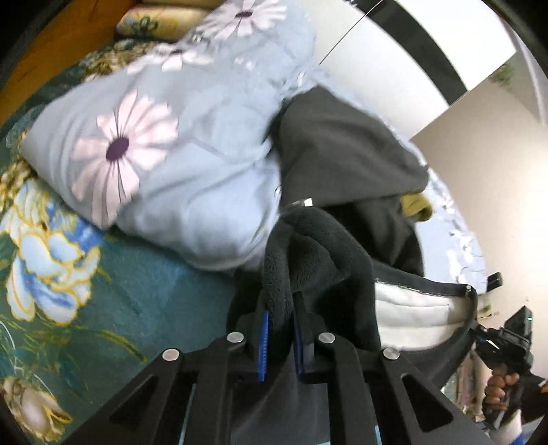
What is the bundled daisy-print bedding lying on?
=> It is lying on a dark green fabric with a floral pattern.
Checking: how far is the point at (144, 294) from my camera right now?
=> 18.8 centimeters
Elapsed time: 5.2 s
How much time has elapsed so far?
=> 5.2 seconds
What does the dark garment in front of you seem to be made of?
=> Soft fleece-like fabric
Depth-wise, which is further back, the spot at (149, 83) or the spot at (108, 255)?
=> the spot at (149, 83)
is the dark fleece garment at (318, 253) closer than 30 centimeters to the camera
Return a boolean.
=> true
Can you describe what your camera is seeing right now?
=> Black gripper fingers are at a dark fleece garment on a bed with floral bedding, and another gripper is visible at the right.
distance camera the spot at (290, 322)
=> 10.2 centimeters
